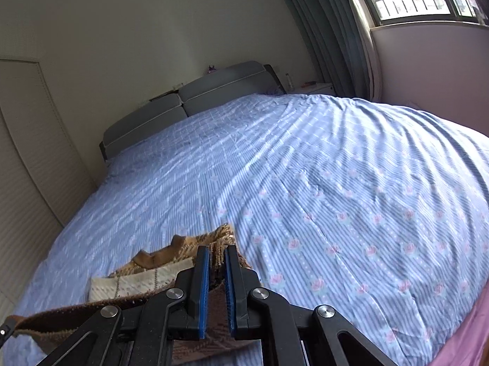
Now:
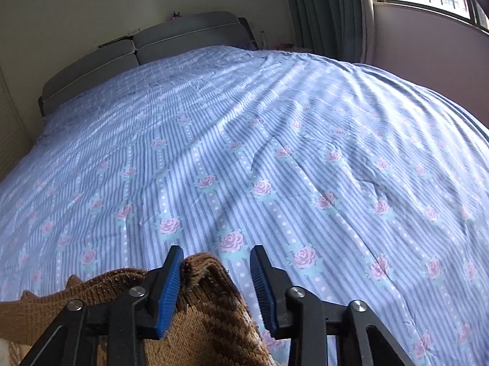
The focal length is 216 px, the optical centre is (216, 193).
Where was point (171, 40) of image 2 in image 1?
[211, 92]
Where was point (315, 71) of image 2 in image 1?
[315, 116]
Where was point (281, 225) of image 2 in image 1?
[267, 206]
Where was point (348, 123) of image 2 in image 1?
[316, 155]
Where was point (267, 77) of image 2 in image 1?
[281, 127]
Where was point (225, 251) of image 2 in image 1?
[244, 217]
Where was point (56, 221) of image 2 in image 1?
[156, 220]
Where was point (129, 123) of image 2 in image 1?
[192, 167]
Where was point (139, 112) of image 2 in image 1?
[198, 159]
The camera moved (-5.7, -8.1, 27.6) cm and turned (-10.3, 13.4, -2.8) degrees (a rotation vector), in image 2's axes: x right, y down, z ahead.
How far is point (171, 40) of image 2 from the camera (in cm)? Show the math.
Same point in image 1: (211, 92)
Lens distortion: too large to triangulate
Estimated depth ≈ 132.4 cm
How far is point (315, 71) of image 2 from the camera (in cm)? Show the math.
Same point in image 1: (315, 116)
Lens distortion: too large to triangulate
Estimated depth ≈ 53.2 cm
